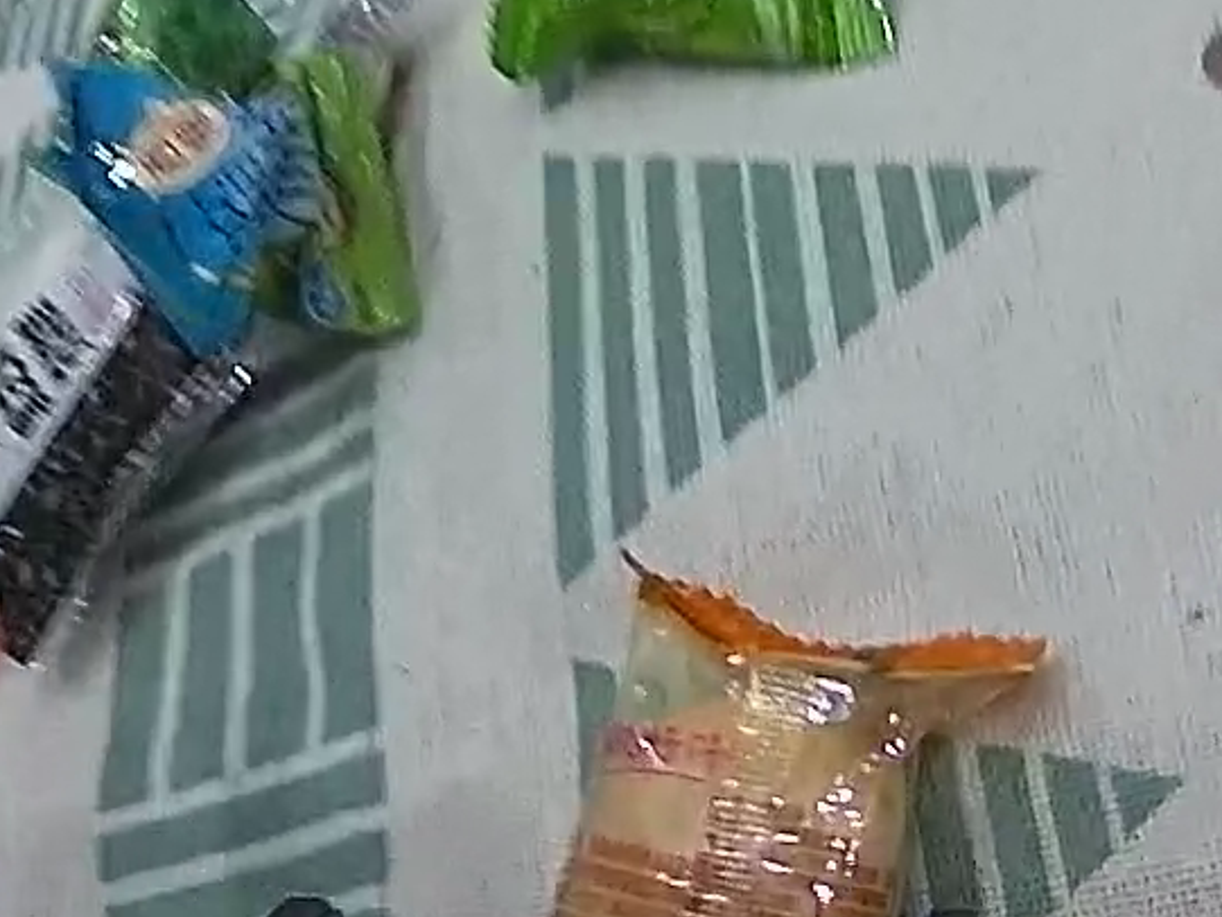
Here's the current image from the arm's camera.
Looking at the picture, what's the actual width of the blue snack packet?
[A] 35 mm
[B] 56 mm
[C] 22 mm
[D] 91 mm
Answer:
[A]
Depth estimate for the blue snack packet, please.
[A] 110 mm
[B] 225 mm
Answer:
[B]
